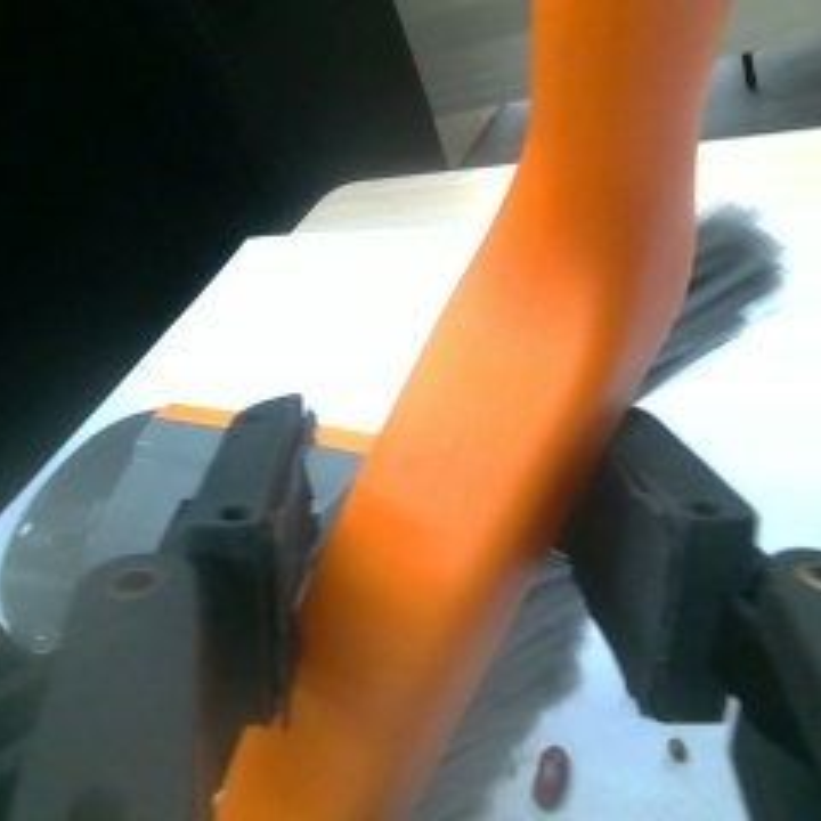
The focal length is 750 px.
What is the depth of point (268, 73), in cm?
104.1
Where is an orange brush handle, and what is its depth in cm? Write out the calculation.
Position in the image: (562, 306)
Edge pixels: (407, 383), (594, 457)
Apparent size = √((594 - 407)² + (457 - 383)²) = 201 px
Actual size ≈ 2.3 cm
Depth = focal length · actual size / apparent size = 750 · 2.3 / 201 = 8.6 cm
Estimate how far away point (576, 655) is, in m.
0.226
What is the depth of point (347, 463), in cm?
32.8
